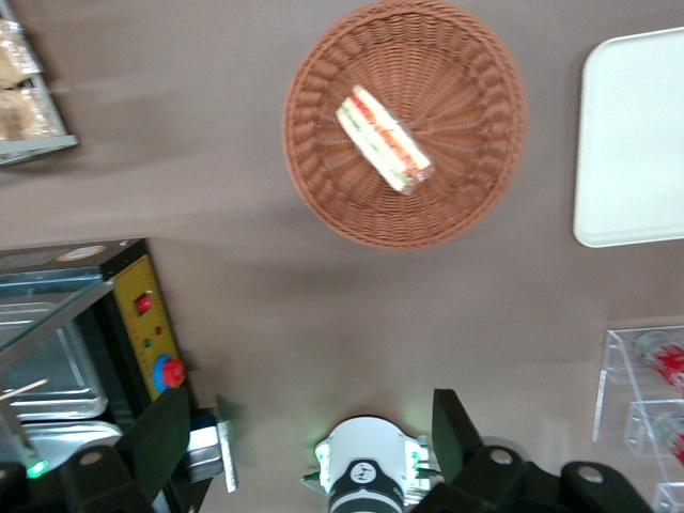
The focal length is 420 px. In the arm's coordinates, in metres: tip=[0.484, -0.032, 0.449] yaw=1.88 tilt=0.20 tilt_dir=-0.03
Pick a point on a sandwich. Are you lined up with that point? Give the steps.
Sandwich: at (385, 140)
Spot straight below the gripper: (355, 190)
Offset right in the picture ≈ 0.037 m
Offset up in the picture ≈ 0.072 m
Picture right, in the arm's axes = (cos(yaw), sin(yaw)) = (cos(1.88), sin(1.88)) = (-0.304, 0.953)
Picture up, in the arm's axes = (-sin(yaw), cos(yaw)) = (-0.953, -0.304)
Move = offset right × picture right + offset up × picture up = 0.037 × (-0.304, 0.953) + 0.072 × (-0.953, -0.304) = (-0.080, 0.013) m
Target = tip + move = (0.484, -0.032) + (-0.080, 0.013) = (0.404, -0.019) m
Distance to move = √((-0.080)² + 0.013²) = 0.081 m
Lined up (within 0.02 m)? 0.081 ≥ 0.02, so no
